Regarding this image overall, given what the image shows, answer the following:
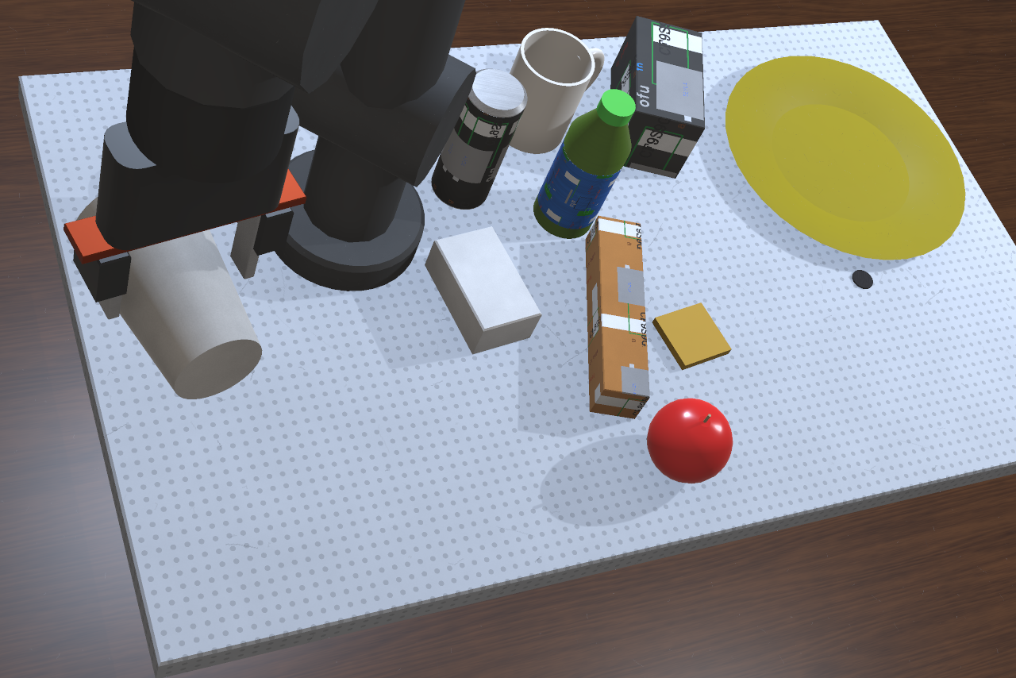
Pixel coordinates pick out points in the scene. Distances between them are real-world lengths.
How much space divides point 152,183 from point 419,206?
558 millimetres

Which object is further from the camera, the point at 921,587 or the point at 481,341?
the point at 921,587

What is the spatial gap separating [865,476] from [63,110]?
0.760 metres

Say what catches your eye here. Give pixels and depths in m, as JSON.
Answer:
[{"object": "mug", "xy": [548, 95], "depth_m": 1.270}, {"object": "tile", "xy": [691, 336], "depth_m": 1.258}]

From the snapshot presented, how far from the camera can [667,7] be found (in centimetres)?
290.7

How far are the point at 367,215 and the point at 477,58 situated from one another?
30.3cm

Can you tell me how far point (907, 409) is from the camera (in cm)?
129.2

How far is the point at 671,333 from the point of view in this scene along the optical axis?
1253 millimetres

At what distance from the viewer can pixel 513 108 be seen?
1.172 meters

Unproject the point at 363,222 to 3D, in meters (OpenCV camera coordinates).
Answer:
(-0.118, -0.095, 1.156)

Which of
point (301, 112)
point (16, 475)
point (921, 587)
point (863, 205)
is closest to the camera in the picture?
point (301, 112)

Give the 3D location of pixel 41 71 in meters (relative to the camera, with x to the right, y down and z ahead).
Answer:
(-0.780, -0.448, 2.372)

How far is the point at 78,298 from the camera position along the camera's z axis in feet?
3.660

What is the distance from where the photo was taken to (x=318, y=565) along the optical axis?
105.0cm

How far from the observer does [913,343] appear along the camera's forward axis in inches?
52.70

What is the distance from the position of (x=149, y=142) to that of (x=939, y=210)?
986 mm

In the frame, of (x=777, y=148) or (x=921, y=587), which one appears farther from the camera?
(x=921, y=587)

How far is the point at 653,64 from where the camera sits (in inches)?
52.60
